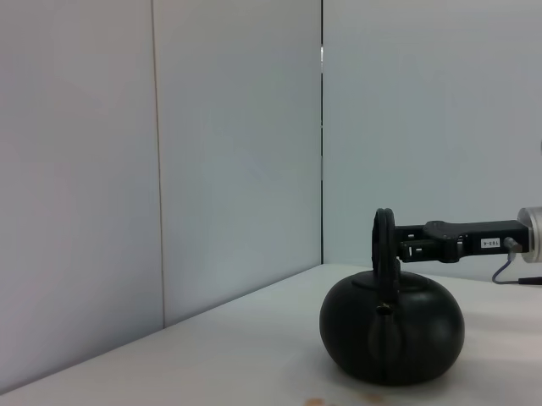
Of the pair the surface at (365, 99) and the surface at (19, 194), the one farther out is the surface at (365, 99).
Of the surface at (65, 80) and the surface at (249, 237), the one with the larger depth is the surface at (249, 237).
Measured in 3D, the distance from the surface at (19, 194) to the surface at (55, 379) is 18.2 cm.
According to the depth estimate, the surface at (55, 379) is 50.6 cm from the camera.
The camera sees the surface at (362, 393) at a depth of 45.8 cm.
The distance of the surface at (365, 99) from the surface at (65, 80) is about 54.1 cm.
